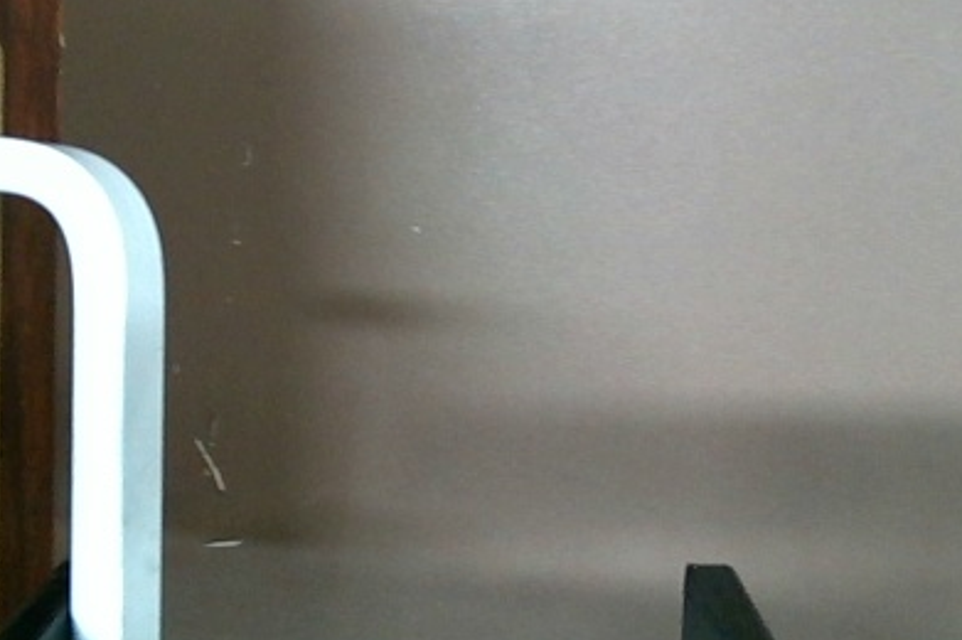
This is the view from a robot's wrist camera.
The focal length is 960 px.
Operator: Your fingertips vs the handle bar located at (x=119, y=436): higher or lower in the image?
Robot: lower
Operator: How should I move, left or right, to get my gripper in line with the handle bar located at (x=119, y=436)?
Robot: left
